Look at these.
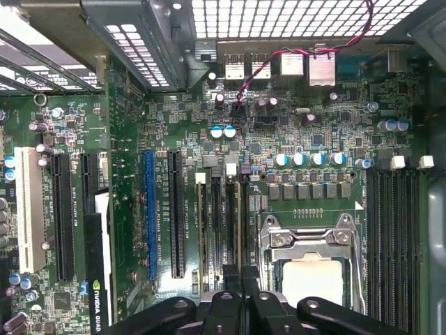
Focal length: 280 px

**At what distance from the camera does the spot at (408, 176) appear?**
7.8 in

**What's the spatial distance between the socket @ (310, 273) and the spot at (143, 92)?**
6.7 in

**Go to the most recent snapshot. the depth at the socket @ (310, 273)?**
7.7 in

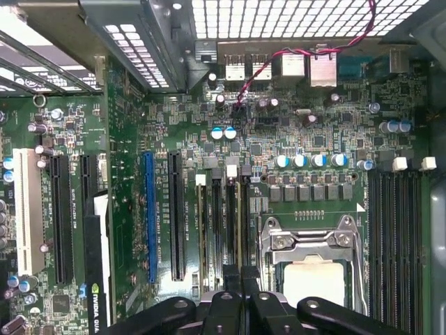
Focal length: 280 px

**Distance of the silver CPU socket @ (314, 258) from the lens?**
7.7 in

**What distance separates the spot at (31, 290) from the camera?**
7.8 in

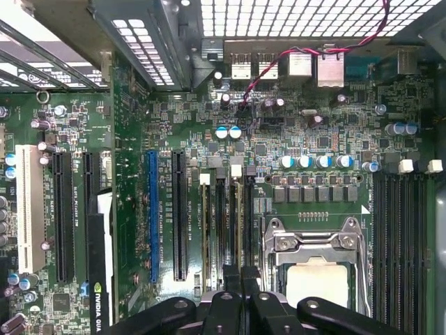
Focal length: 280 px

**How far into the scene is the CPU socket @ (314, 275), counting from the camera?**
7.6 in

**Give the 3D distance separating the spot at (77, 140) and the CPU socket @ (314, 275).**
7.6 in

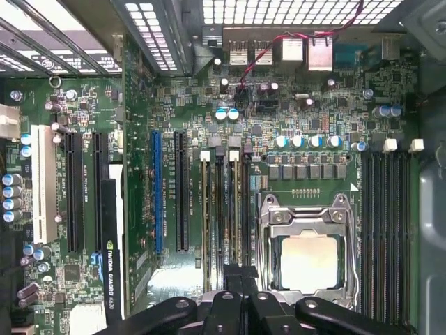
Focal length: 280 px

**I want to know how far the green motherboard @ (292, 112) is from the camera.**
8.4 in

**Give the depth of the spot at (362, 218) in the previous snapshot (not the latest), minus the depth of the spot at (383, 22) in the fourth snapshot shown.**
1.1 in

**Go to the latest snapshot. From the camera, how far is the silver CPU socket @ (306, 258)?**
8.2 in

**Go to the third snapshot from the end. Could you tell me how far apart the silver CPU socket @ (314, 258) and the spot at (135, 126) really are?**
5.9 in

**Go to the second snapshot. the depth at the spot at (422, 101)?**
7.9 in

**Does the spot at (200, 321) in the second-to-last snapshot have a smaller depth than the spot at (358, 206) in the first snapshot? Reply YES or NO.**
YES

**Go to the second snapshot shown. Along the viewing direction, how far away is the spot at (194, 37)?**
6.2 in

